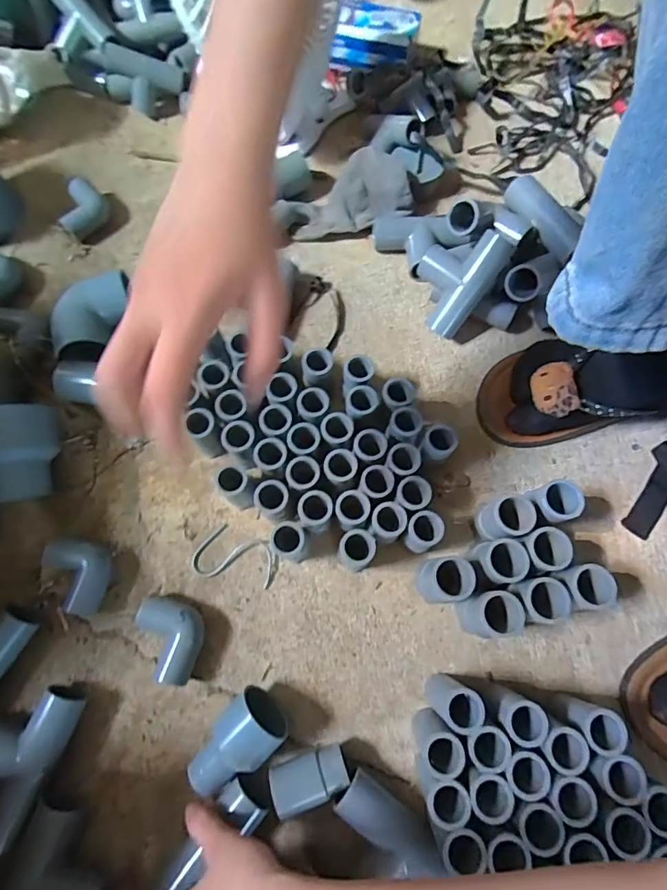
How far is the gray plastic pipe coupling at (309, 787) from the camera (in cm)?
34.8
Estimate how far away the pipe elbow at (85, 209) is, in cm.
51.7
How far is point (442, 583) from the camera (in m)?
0.357
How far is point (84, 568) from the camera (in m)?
0.372
